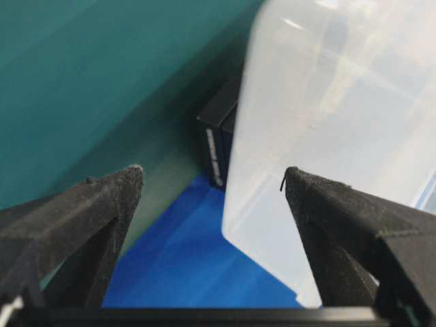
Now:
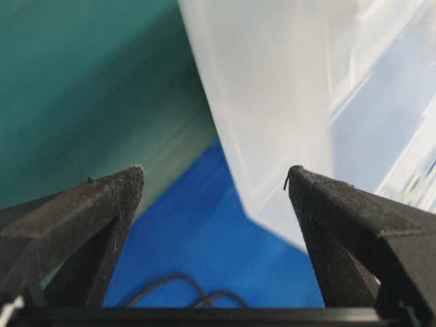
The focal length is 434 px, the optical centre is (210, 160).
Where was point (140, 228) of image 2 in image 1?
hidden
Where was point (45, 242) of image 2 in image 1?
on the gripper
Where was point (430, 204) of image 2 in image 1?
hidden
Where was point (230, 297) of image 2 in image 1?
out of view
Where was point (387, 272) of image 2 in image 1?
on the gripper
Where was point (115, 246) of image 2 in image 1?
on the gripper
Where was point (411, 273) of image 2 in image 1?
on the gripper
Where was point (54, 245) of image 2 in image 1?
on the gripper
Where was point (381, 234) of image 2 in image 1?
on the gripper
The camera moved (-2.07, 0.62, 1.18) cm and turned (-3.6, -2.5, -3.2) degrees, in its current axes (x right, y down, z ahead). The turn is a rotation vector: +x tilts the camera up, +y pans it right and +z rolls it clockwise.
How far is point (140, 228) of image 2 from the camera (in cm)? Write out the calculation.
Same point in image 1: hidden, so can't triangulate
Depth ≈ 35.2 cm
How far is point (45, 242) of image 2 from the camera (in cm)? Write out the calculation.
Same point in image 1: it moves with the camera, so can't triangulate
Depth ≈ 9.2 cm
